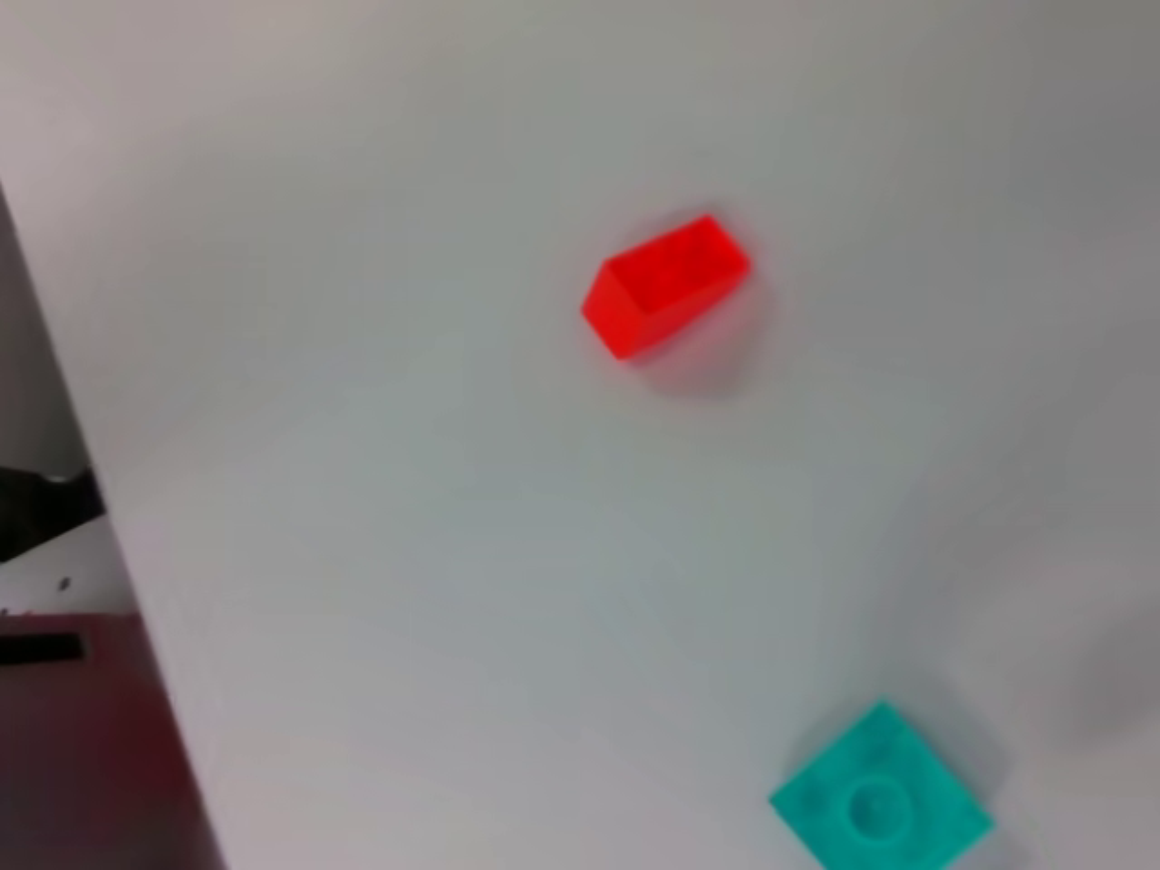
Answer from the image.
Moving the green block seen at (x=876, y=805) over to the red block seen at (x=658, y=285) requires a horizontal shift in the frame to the left.
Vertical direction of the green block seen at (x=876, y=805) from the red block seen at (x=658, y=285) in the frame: down
